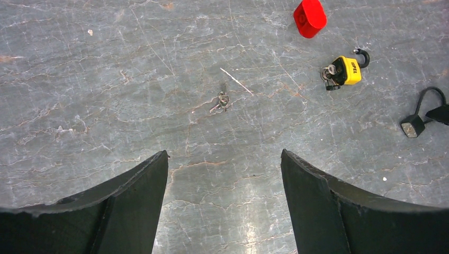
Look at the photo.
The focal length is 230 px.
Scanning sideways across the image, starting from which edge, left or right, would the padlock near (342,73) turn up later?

left

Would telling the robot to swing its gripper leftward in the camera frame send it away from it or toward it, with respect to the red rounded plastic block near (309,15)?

away from it

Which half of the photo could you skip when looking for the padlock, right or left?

left

